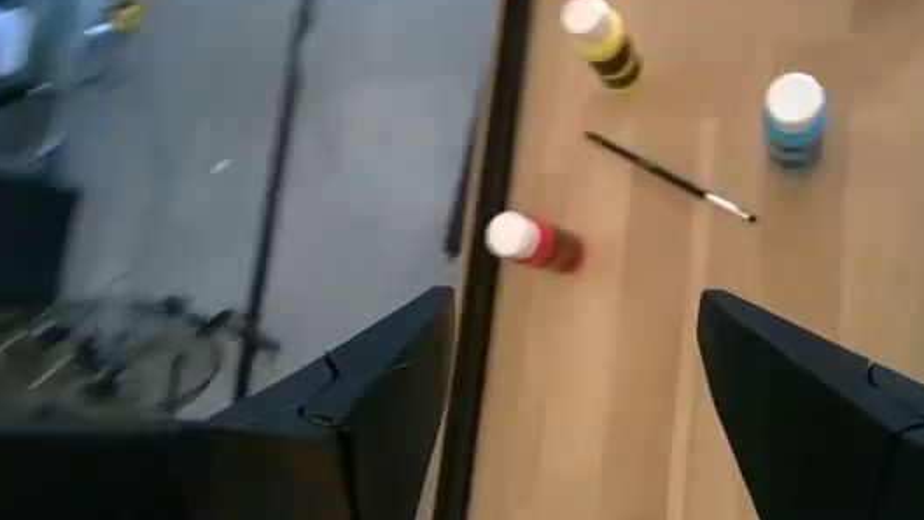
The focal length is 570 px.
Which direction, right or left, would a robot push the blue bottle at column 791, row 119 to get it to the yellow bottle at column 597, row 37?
left
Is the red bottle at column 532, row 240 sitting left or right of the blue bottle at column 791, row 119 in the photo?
left
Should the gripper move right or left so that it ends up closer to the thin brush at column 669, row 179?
right
